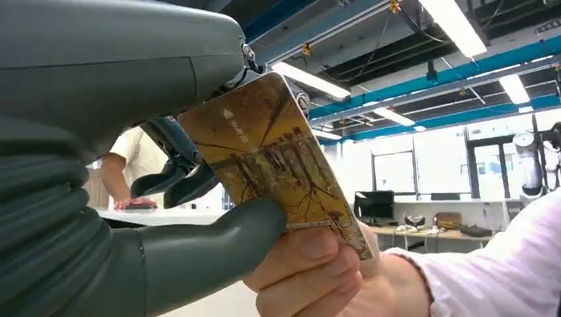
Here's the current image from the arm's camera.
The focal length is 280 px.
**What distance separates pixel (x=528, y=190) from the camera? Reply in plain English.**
Roughly 1.39 m.

